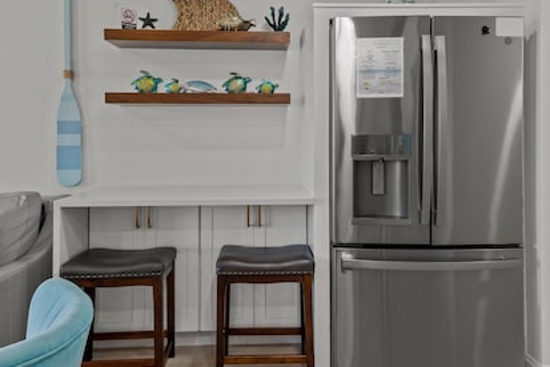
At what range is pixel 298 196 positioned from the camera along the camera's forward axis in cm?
291

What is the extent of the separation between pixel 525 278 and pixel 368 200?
87 centimetres

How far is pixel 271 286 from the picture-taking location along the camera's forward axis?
11.3 feet

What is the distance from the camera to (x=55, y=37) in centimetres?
347

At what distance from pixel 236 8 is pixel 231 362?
2037 millimetres

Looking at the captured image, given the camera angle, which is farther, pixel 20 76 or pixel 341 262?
pixel 20 76

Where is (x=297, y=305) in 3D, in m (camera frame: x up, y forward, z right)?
(-0.72, 3.44, 0.13)

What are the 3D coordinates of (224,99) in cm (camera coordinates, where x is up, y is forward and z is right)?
(49, 333, -29)

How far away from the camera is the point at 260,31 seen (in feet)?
11.3

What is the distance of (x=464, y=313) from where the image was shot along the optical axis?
2.71 meters

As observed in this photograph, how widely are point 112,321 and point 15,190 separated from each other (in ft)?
3.20

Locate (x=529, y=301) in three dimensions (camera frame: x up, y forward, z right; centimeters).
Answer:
(-58, 288, 126)

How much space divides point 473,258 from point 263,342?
1405 mm

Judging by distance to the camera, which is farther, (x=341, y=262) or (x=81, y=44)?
(x=81, y=44)

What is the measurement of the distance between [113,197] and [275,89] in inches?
47.4

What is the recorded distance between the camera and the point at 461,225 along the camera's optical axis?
8.85 ft

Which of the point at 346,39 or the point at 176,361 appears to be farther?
the point at 176,361

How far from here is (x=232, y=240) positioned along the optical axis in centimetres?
343

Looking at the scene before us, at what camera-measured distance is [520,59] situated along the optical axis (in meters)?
2.68

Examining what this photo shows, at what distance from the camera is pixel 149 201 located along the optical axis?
2811 millimetres
